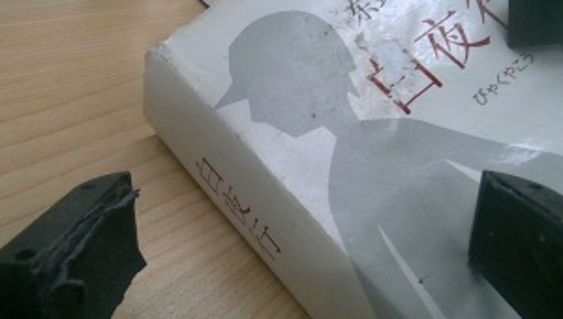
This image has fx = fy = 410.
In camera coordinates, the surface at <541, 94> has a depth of 122 millimetres.
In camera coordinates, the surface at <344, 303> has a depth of 112 millimetres.
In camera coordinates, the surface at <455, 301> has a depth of 91 millimetres.
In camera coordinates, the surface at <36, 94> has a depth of 151 millimetres.
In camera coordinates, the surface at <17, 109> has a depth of 144 millimetres.
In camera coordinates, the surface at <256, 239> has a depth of 129 millimetres.
